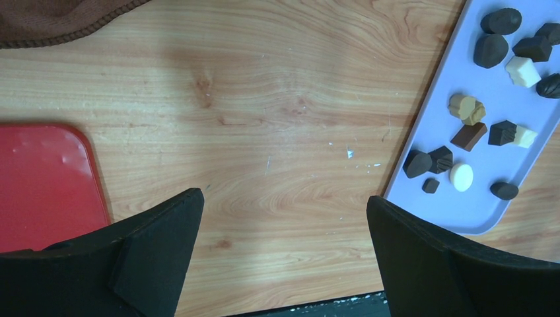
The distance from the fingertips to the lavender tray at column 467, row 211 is 381 mm.
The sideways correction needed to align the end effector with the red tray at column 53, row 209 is 208 mm to the left.
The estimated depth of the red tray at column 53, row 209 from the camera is 252 mm.
